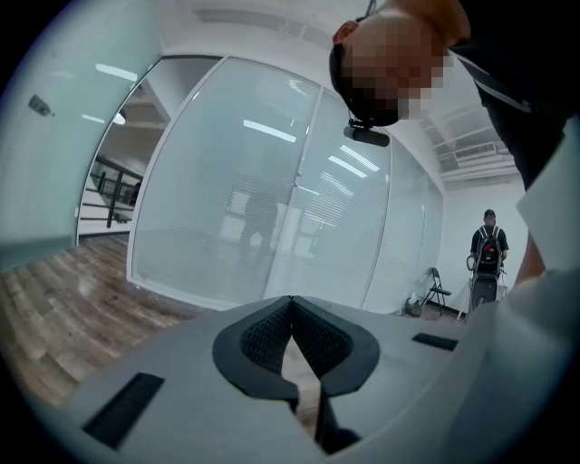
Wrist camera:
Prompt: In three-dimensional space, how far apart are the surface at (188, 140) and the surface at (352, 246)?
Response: Somewhere around 157.0 cm.

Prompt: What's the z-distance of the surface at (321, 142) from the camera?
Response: Approximately 104.0 cm.

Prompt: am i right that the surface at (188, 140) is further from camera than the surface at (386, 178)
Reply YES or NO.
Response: NO

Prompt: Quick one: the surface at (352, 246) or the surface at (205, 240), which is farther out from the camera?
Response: That's the surface at (352, 246).

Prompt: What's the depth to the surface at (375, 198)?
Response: 124.3 cm.

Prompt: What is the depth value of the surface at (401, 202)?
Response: About 138.5 cm from the camera.

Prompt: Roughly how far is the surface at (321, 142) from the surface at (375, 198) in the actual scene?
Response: Close to 76.9 cm.

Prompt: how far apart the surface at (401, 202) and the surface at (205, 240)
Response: Straight line: 203.8 cm.

